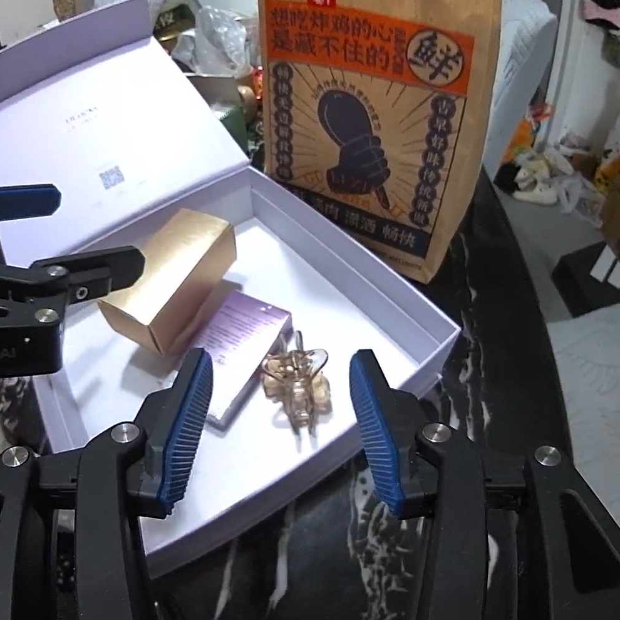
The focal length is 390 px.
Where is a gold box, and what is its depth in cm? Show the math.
Pixel: (193, 250)
Edge pixels: (142, 252), (204, 303)
Size in pixels = √((204 − 142)² + (303 − 252)²) = 80 px
Physical size ≈ 5.3 cm
Depth = focal length × physical size ÷ size in pixels = 390 × 5.3 ÷ 80 = 25.8 cm
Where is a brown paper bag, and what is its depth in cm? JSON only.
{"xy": [381, 50], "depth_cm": 19.7}
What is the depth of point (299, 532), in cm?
17.4
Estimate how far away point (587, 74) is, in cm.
123.6
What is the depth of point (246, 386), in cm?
22.6
